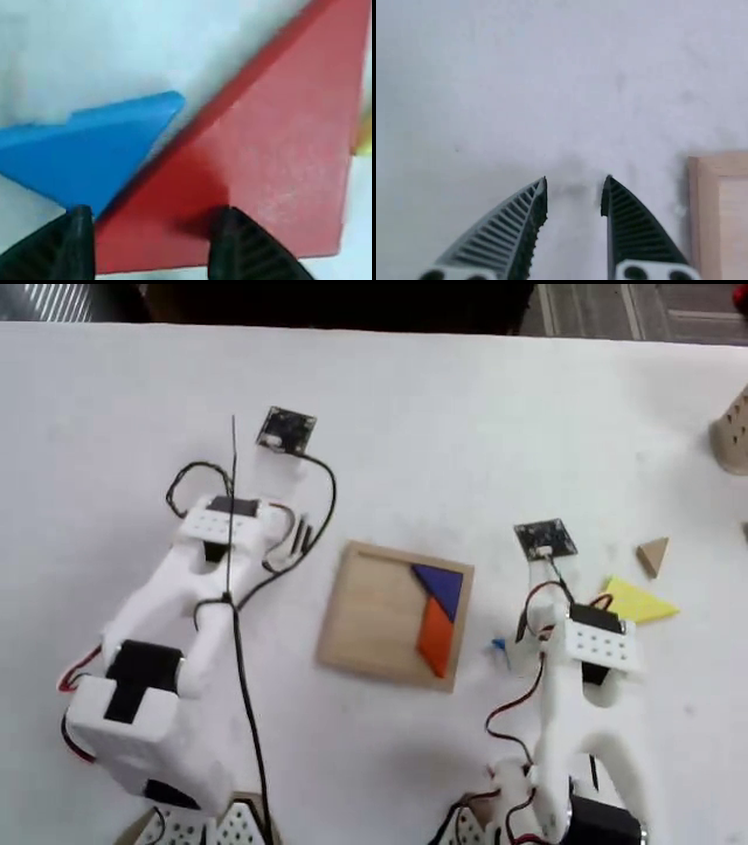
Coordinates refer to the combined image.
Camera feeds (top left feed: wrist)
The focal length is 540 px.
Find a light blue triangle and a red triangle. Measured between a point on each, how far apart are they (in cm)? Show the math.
Light blue triangle: at (77, 149), depth ≈ 11.9 cm
Red triangle: at (268, 179), depth ≈ 12.4 cm
Offset in the image plane ≈ 4.4 cm
Depth offset = 12.4 - 11.9 = 0.5 cm
Distance = sqrt(offset in the image plane^2 + depth offset^2) = sqrt(4.4^2 + 0.5^2) = 4.4 cm
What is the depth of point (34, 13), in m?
0.116
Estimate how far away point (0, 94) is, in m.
0.121
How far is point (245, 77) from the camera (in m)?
0.119
